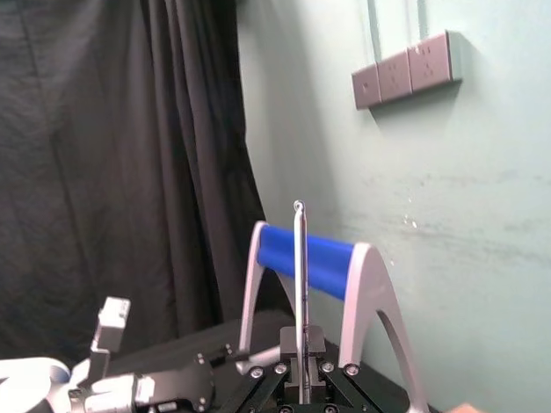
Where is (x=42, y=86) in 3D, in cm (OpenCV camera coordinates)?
(-77.9, -40.1, 116.4)

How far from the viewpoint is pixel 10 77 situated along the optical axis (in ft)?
3.77

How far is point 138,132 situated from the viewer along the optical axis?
1.20 m

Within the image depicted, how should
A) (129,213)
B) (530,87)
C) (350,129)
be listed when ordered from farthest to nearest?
(129,213)
(350,129)
(530,87)

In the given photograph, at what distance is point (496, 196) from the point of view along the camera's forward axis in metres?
0.62

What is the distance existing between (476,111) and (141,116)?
101.1 cm

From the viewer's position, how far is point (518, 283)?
2.005 ft

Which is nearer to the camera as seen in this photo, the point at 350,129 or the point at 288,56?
the point at 350,129

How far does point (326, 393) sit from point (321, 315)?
4.024ft

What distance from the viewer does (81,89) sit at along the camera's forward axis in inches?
46.47

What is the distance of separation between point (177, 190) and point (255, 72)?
58.6cm

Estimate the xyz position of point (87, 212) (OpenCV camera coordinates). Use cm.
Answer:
(-65.8, 2.0, 121.3)

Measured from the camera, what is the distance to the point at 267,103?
1329 millimetres

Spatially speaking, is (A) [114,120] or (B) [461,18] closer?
(B) [461,18]

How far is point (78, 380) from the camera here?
389 millimetres

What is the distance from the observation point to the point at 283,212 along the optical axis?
1384 mm

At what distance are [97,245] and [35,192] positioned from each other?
0.27 m

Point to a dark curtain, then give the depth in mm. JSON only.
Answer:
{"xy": [101, 171], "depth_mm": 1209}
